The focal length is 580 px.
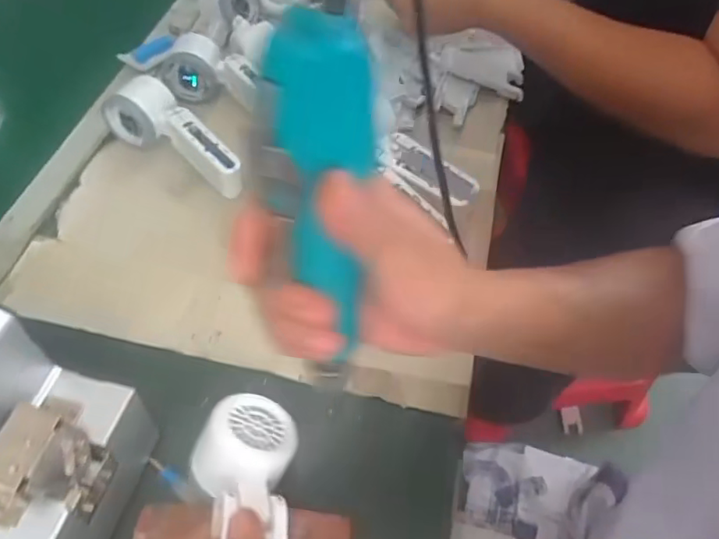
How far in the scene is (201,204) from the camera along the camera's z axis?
22.78 inches

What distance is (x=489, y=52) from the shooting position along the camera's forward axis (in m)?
0.718

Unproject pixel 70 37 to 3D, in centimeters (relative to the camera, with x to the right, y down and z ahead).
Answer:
(-81.5, -65.4, 164.9)

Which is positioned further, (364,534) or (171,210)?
(364,534)

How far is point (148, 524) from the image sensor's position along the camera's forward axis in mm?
359

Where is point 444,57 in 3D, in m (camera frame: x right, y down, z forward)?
(0.103, -0.256, 0.705)

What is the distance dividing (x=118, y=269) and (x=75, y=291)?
3.9 centimetres

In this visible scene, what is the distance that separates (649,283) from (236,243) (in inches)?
11.25

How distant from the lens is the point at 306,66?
190 millimetres

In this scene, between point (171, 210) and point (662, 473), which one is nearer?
point (662, 473)

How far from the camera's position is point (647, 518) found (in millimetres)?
384

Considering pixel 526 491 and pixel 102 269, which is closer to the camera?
pixel 102 269

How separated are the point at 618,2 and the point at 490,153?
35.6 cm

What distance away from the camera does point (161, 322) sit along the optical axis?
484mm

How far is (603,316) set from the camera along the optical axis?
364mm

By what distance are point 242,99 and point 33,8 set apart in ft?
4.112

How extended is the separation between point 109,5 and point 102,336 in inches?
56.42

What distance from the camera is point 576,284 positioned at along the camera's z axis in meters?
0.361

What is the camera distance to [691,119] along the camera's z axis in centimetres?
51.3

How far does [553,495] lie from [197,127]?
499 millimetres

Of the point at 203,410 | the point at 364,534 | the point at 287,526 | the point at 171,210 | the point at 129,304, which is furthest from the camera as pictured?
the point at 364,534

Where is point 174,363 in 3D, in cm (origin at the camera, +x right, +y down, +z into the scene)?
(-14.6, 7.4, 46.2)

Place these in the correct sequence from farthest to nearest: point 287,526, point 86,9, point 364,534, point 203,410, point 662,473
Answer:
1. point 86,9
2. point 364,534
3. point 203,410
4. point 662,473
5. point 287,526
